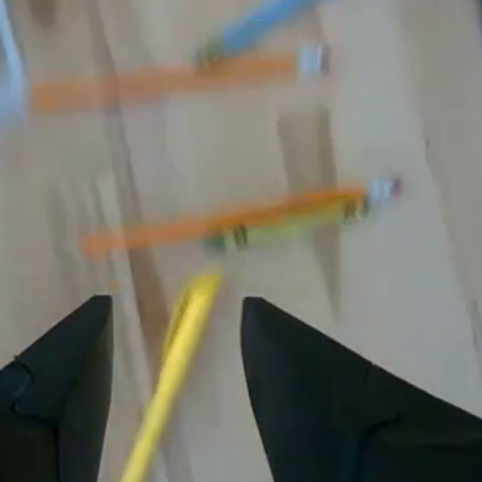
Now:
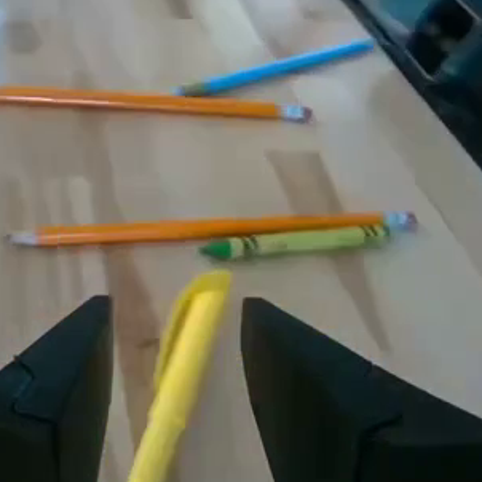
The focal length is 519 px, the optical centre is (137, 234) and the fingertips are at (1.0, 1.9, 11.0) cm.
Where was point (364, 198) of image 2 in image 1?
[359, 158]
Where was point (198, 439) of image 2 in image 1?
[198, 395]
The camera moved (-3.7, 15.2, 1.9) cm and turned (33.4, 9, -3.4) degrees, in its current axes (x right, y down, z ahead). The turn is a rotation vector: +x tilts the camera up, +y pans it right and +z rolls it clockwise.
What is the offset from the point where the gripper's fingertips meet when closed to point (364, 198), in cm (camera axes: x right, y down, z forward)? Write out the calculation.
Match in image 1: (359, 158)
Lens distortion: small
Corrected for the turn = (359, 158) rotated by (-33.4, -9, 3.4) degrees = (277, 485)
Shift in y = 485 - 198 = 287 px
Pixels from centre = 485 - 234 = 251 px
Depth = (focal length · move down - pixels from centre · move ahead) / shift = (519 · 15.2 - 251 · 1.9) / 287 = (7888.8 - 476.9) / 287 = 7411.9 / 287 = 25.8 cm
Right of the camera = (x - centre x) · depth / focal length = (364 - 137) · 25.8 / 519 = 11.3 cm
Down from the camera = (y - centre y) · depth / focal length = (198 - 234) · 25.8 / 519 = -1.8 cm
From the fingertips = (right, down, depth) - fingertips = (11.3, -1.8, 25.8) - (1.0, 1.9, 11.0) = (10.3, -3.7, 14.8) cm
Would the fingertips close on that exact spot? no
